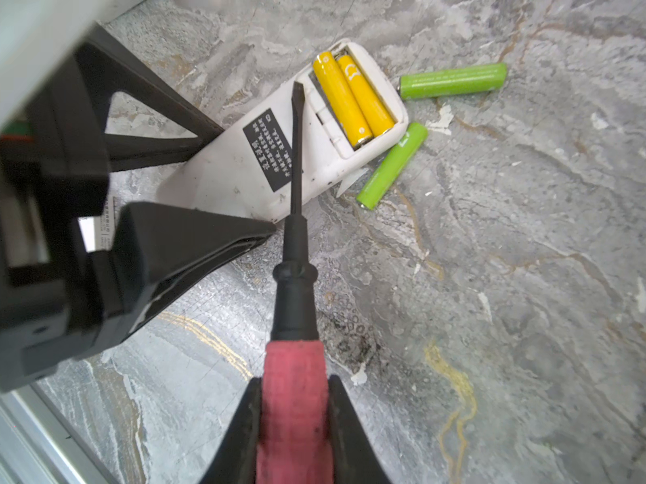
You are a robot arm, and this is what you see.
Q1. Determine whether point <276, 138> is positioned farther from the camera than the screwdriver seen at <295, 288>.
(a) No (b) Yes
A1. b

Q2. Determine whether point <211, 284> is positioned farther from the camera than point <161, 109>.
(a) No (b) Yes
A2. b

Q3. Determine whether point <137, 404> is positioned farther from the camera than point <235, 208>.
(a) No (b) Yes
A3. b

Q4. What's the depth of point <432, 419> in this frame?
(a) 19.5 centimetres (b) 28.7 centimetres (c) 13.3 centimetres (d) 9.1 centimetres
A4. c

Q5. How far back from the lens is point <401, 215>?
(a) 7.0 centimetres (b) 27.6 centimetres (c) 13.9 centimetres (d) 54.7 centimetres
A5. c

